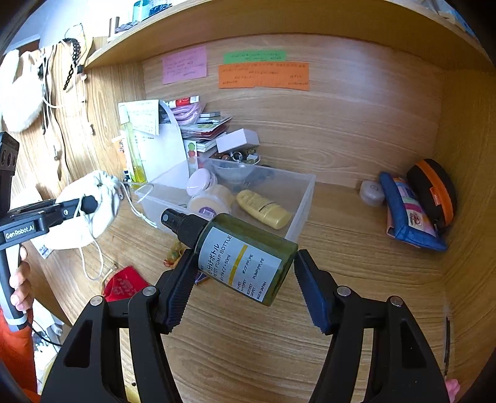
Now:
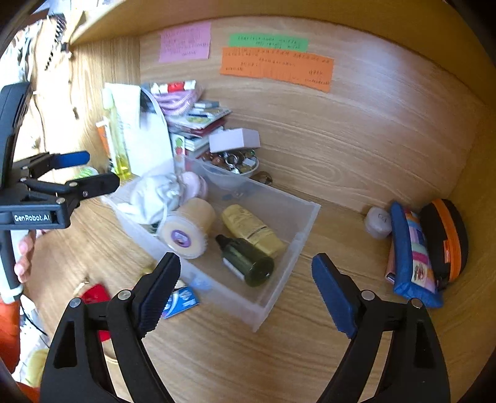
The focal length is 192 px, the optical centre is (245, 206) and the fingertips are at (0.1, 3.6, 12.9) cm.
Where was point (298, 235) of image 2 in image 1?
[301, 204]
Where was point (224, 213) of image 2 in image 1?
[238, 196]
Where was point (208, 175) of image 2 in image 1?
[218, 172]
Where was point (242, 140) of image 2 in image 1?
[244, 137]
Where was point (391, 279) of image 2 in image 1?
[393, 233]
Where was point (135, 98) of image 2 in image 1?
[154, 110]
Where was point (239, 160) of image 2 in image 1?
[243, 157]
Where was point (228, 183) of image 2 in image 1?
[236, 176]
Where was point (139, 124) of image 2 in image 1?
[158, 132]
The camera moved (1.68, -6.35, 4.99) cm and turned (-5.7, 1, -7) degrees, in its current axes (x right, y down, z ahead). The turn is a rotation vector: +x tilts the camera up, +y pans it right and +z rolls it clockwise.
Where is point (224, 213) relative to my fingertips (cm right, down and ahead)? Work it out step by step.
Same point in image 1: (238, 196)
Lens distortion: small
Without the rotation = (238, 196) rotated by (5.7, -1, 7) degrees = (237, 176)
Disparity in y = 176 - 213 = -37 px
Pixels from centre = 176 - 206 = -30 px
Depth = (focal length * move down - pixels from centre * move ahead) / disparity = (192 * (-6.35) - (-30) * 4.99) / (-37) = (-1219.2 - (-149.7)) / (-37) = -1069.5 / (-37) = 28.9 cm
Right of the camera = (x - centre x) * depth / focal length = (224 - 245) * 28.9 / 192 = -3.2 cm
Down from the camera = (y - centre y) * depth / focal length = (213 - 206) * 28.9 / 192 = 1.1 cm
From the fingertips = (right, down, depth) - fingertips = (-3.2, 1.1, 28.9) - (0.1, 3.6, 12.9) = (-3.3, -2.5, 16.0) cm
Between the fingers? no
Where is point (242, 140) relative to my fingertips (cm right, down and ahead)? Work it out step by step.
Same point in image 1: (244, 137)
Lens distortion: small
Without the rotation = (244, 137) rotated by (5.7, -1, 7) degrees = (251, 115)
Disparity in y = 115 - 140 = -25 px
Pixels from centre = 115 - 206 = -91 px
Depth = (focal length * move down - pixels from centre * move ahead) / disparity = (192 * (-6.35) - (-91) * 4.99) / (-25) = (-1219.2 - (-454.09)) / (-25) = -765.11 / (-25) = 30.6 cm
Right of the camera ~ -0.5 cm
Down from the camera ~ -11.0 cm
From the fingertips = (right, down, depth) - fingertips = (-0.5, -11.0, 30.6) - (0.1, 3.6, 12.9) = (-0.6, -14.6, 17.7) cm
Between the fingers? no
